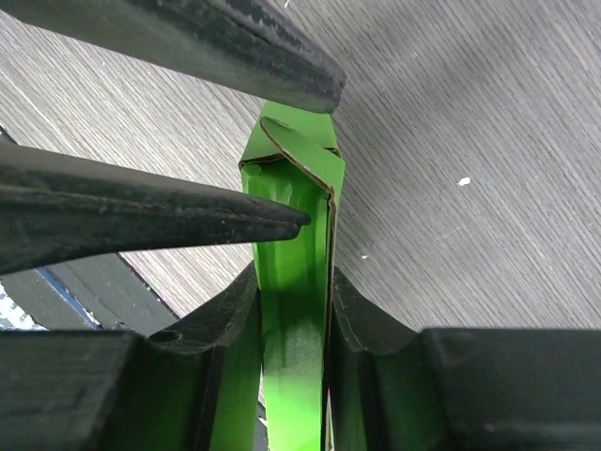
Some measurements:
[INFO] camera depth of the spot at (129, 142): 20.4 centimeters.
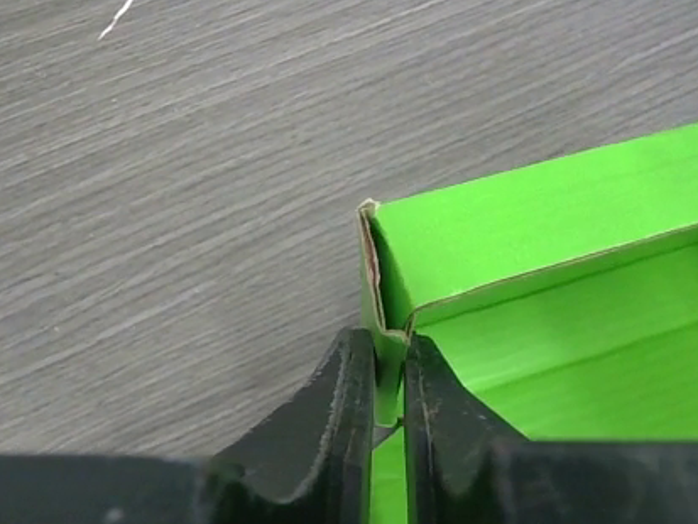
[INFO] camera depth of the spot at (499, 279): 11.7 centimeters.
